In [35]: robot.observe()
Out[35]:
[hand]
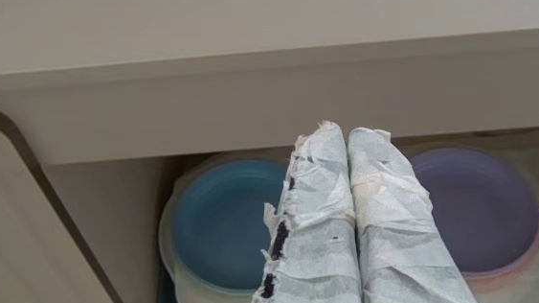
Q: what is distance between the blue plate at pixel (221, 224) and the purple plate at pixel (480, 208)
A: 13.5 inches
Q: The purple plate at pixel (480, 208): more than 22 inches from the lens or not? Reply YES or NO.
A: YES
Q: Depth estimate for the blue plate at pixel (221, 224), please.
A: 32.9 inches
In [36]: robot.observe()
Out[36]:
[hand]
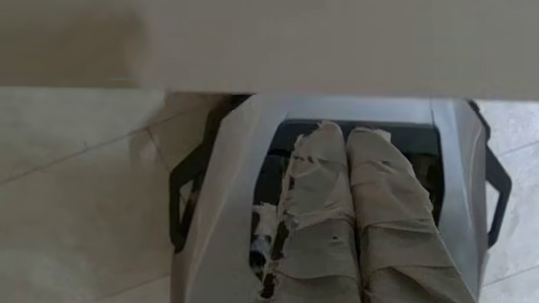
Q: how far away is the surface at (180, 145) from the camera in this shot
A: 48.1 inches
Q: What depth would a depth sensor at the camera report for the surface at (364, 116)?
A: 36.8 inches
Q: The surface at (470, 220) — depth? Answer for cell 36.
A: 41.0 inches
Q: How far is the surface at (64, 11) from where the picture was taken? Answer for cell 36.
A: 8.3 inches
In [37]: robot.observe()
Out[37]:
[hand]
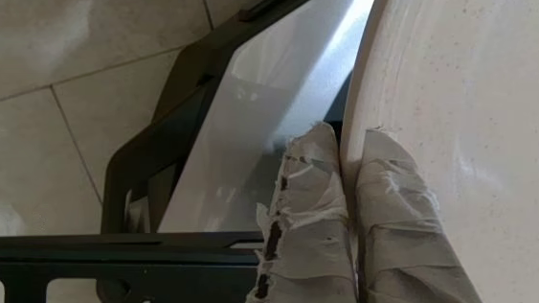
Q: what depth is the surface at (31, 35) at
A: 25.3 inches
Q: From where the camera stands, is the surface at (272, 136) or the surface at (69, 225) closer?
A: The surface at (272, 136)
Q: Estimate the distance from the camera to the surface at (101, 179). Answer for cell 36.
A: 49.0 inches
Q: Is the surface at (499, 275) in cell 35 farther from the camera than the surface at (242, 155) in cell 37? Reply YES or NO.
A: YES
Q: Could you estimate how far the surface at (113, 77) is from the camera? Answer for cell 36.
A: 8.8 inches
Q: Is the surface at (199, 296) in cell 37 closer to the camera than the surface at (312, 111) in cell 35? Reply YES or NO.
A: YES
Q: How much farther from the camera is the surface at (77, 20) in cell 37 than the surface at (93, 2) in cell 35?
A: 7.3 inches
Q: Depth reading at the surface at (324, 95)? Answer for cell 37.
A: 18.5 inches
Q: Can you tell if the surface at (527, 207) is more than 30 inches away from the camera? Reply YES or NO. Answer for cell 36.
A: YES
